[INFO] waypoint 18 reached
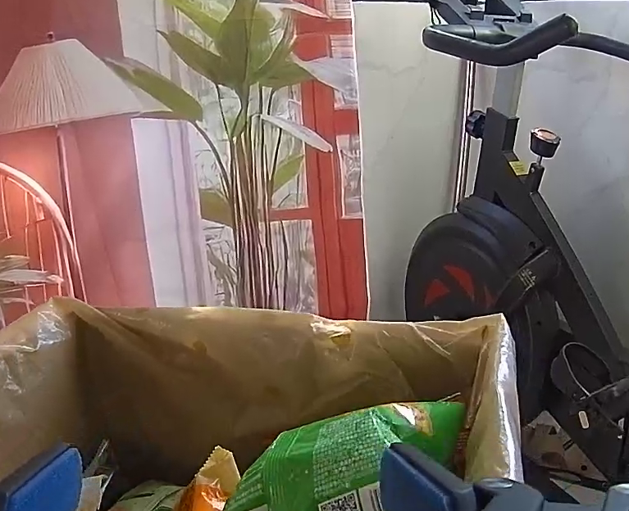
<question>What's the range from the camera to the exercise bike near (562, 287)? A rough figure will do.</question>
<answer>It's about 95 centimeters away.</answer>
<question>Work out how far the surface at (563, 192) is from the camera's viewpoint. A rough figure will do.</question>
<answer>About 122 centimeters.</answer>
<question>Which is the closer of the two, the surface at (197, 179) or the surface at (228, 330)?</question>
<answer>The surface at (228, 330) is closest.</answer>
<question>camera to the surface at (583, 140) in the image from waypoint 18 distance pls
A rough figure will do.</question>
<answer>Maybe 116 centimeters.</answer>
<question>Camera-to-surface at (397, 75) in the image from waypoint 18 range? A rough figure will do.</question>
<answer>129 centimeters, roughly.</answer>
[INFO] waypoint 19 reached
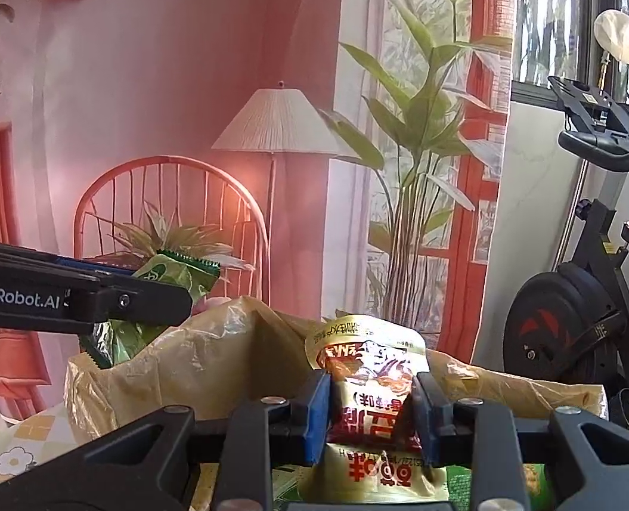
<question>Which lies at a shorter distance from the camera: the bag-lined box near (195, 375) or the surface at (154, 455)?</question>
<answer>Looks like the surface at (154, 455).</answer>
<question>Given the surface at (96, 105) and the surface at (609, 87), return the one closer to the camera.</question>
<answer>That would be the surface at (96, 105).</answer>
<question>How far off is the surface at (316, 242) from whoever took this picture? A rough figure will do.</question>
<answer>The depth is 84 centimeters.</answer>
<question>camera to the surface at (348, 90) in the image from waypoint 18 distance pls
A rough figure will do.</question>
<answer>Depth: 95 centimeters.</answer>
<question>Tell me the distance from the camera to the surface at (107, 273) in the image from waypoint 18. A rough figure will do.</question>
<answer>It's roughly 85 centimeters from the lens.</answer>
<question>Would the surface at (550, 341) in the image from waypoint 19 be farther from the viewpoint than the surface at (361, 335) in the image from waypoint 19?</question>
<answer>yes</answer>
